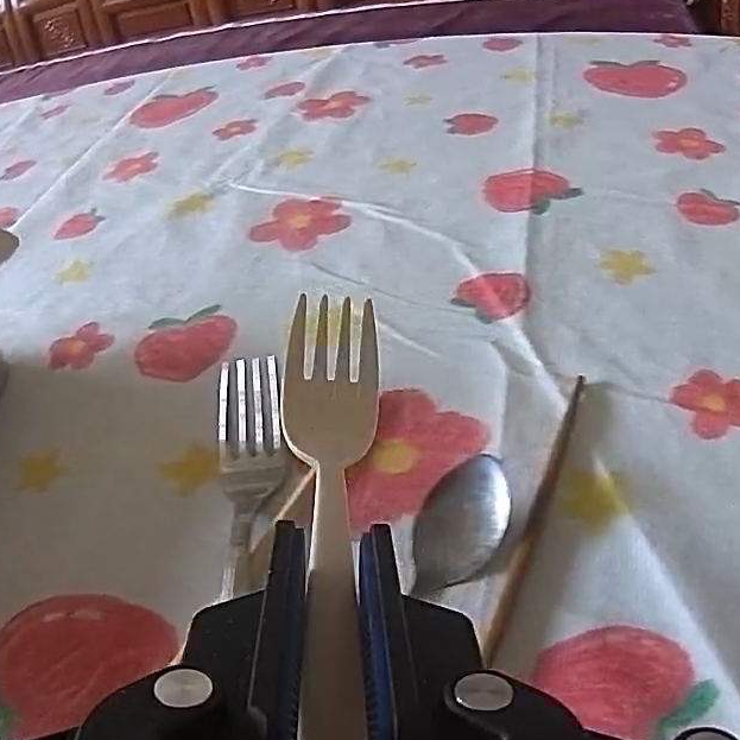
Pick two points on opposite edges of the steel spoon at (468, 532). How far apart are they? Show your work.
Physical span: about 2.7 cm
Opposite edges: (421, 509), (497, 547)
Span in pixels = sqrt((497 - 421)^2 + (547 - 509)^2) = 85 px
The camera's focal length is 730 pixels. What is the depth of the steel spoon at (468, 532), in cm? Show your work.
Distance from the camera = focal length * physical span / span in pixels = 730 * 2.7 / 85 = 23.2 cm
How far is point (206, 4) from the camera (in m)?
1.272
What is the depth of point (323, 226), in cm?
39.2
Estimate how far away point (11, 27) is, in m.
1.421
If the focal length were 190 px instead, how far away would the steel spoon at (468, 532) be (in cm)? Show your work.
Distance from the camera = focal length * physical span / span in pixels = 190 * 2.7 / 85 = 6.0 cm
